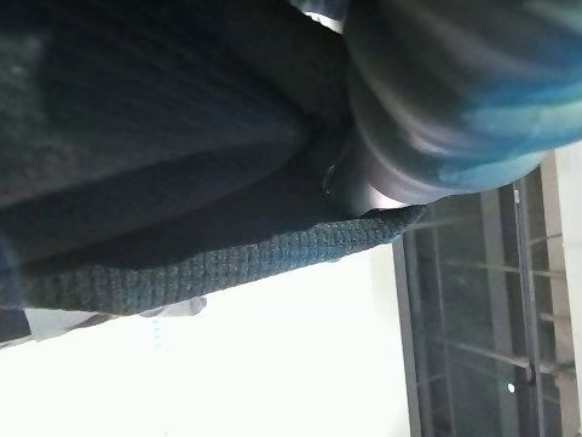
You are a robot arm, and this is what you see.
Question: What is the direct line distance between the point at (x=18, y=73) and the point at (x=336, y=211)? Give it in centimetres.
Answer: About 6.1 centimeters

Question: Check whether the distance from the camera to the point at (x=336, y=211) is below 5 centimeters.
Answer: No

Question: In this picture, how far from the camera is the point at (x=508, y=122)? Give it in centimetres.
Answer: About 6.0 centimeters

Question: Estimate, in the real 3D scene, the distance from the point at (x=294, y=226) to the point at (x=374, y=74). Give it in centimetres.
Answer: About 3.4 centimeters

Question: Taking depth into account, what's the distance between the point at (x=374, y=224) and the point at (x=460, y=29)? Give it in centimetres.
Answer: About 4.6 centimeters

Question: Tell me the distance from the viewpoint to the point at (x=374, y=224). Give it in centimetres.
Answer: About 8.9 centimeters

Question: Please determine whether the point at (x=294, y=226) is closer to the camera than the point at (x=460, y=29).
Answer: No

